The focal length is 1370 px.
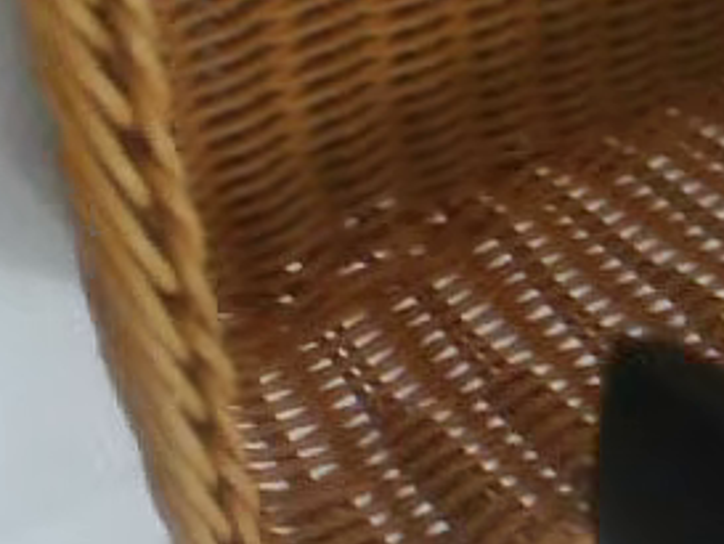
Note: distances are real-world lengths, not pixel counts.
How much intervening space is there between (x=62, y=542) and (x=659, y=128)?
183mm

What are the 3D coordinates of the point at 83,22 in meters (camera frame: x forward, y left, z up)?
(0.170, 0.035, 0.032)

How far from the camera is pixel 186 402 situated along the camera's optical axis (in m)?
0.202

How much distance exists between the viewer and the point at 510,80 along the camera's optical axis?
334mm

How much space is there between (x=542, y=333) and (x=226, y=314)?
0.071 m

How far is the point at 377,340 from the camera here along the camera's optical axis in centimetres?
31.5

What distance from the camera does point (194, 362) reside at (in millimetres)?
201

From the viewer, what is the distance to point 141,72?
0.579 feet

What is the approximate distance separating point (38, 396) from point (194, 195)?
5.9 cm

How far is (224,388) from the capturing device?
0.206 m

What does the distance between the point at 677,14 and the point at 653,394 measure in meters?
0.262

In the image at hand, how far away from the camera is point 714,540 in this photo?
10.8cm

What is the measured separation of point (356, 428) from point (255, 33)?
0.283 feet

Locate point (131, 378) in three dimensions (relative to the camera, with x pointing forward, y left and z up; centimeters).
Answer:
(20.2, 3.4, -1.6)

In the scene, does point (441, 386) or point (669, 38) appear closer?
point (441, 386)

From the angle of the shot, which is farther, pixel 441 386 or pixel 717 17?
pixel 717 17

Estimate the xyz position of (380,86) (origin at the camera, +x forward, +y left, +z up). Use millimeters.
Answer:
(309, -4, 42)

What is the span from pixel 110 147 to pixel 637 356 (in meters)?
0.086

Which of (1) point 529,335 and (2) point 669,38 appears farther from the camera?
(2) point 669,38

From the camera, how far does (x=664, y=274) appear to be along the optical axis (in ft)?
1.080

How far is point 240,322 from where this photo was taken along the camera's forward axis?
1.021 feet
